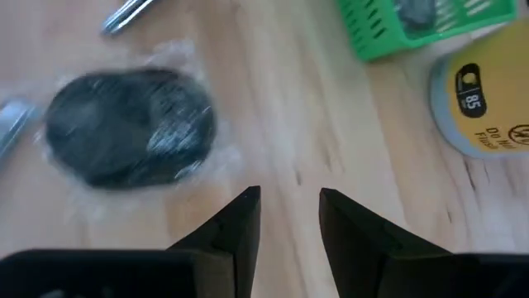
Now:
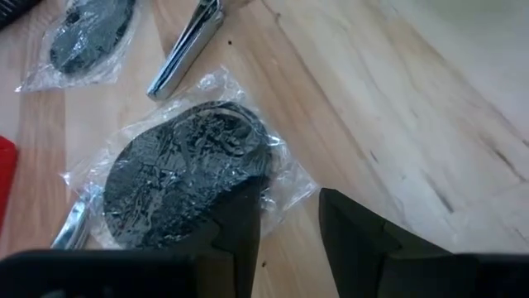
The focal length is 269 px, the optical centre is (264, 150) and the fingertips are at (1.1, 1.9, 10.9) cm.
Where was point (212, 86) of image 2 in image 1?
[175, 53]
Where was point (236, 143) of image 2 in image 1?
[190, 112]
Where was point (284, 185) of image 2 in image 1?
[220, 160]
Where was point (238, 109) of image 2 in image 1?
[195, 85]
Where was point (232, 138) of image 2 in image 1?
[187, 107]
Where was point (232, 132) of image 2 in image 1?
[188, 102]
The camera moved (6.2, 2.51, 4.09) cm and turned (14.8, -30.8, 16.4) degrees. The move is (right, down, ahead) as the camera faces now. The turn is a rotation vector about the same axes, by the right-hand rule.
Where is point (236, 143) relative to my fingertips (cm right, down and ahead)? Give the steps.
Same point in image 1: (190, 112)
Lens distortion: small
Corrected for the turn = (190, 112) rotated by (-14.8, 30.8, -16.4) degrees = (340, 184)
Disparity in x = 340 - 236 = 104 px
Pixels from centre = 340 - 264 = 76 px
Depth = (focal length * move right - pixels from centre * move ahead) / disparity = (269 * 6.2 - 76 * 4.09) / 104 = (1667.8 - 310.84) / 104 = 1356.96 / 104 = 13.0 cm
Right of the camera = (x - centre x) * depth / focal length = (236 - 264) * 13.0 / 269 = -1.4 cm
Down from the camera = (y - centre y) * depth / focal length = (143 - 150) * 13.0 / 269 = -0.3 cm
Offset = (right, down, depth) - fingertips = (-1.4, -0.3, 13.0) - (1.1, 1.9, 10.9) = (-2.5, -2.2, 2.1) cm
Would closing now pinch that exact spot? no
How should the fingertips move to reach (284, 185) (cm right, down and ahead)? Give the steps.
Same point in image 1: (220, 160)
Lens distortion: small
Corrected for the turn = (220, 160) rotated by (-14.8, 30.8, -16.4) degrees = (387, 227)
Disparity in x = 387 - 284 = 103 px
Pixels from centre = 387 - 264 = 123 px
Depth = (focal length * move right - pixels from centre * move ahead) / disparity = (269 * 6.2 - 123 * 4.09) / 103 = (1667.8 - 503.07) / 103 = 1164.73 / 103 = 11.3 cm
Right of the camera = (x - centre x) * depth / focal length = (284 - 264) * 11.3 / 269 = 0.8 cm
Down from the camera = (y - centre y) * depth / focal length = (185 - 150) * 11.3 / 269 = 1.5 cm
Offset = (right, down, depth) - fingertips = (0.8, 1.5, 11.3) - (1.1, 1.9, 10.9) = (-0.3, -0.4, 0.4) cm
Would closing now pinch that exact spot? maybe
